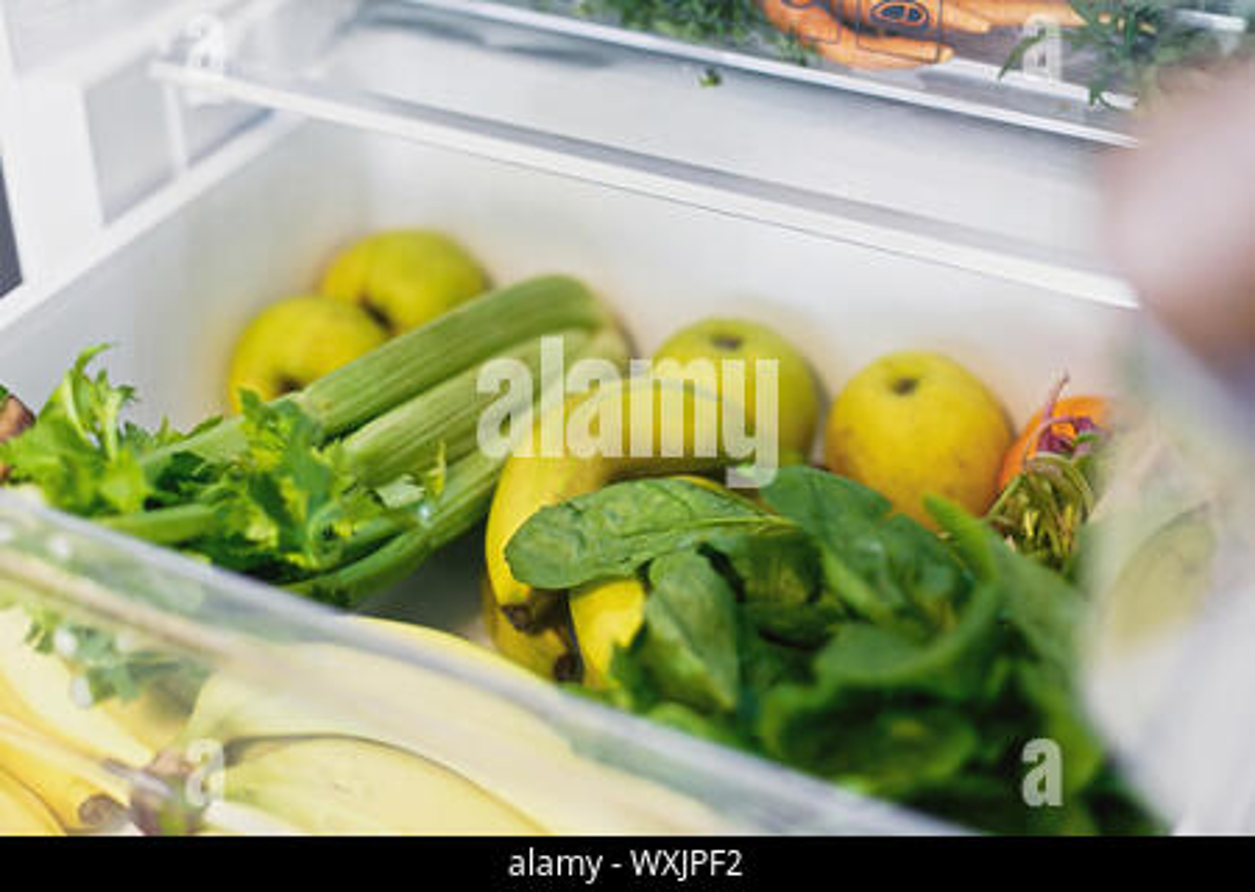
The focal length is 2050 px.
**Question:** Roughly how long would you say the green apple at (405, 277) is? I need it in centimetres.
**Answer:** 7.6 cm.

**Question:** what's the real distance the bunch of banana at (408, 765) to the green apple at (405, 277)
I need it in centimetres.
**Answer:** 33.1 cm.

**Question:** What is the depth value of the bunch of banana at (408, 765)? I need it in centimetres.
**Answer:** 68.5 cm.

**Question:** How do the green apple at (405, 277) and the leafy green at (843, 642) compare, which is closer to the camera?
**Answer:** The leafy green.

